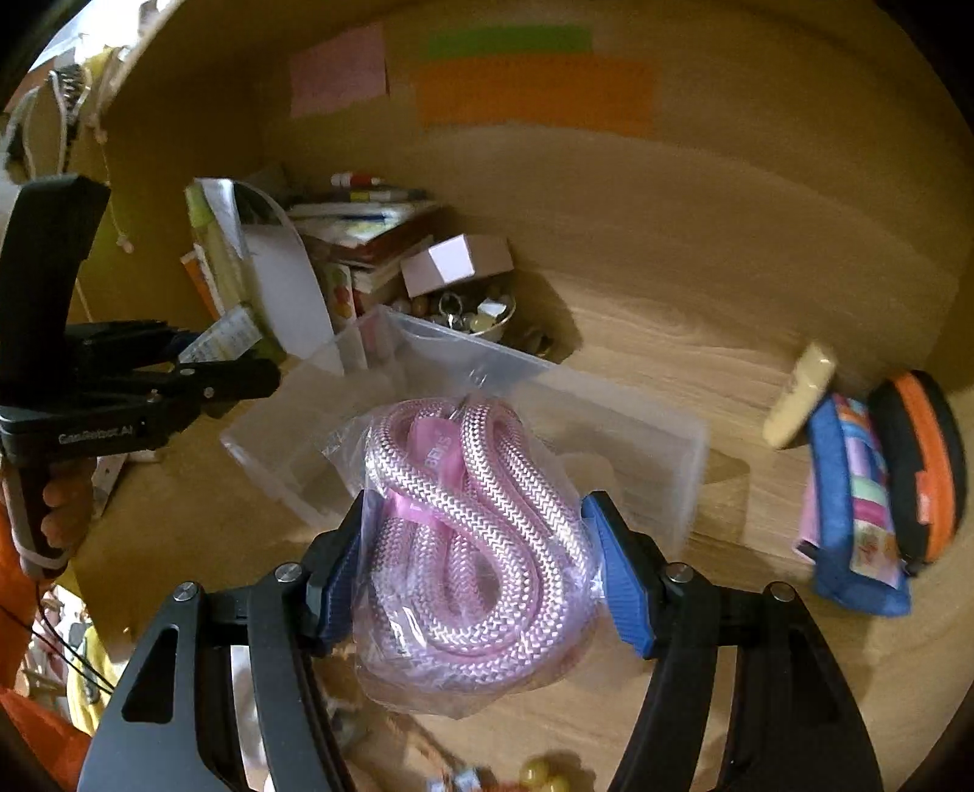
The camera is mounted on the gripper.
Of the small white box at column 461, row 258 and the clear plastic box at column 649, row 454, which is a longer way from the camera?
The small white box

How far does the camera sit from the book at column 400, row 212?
Approximately 27.0 cm

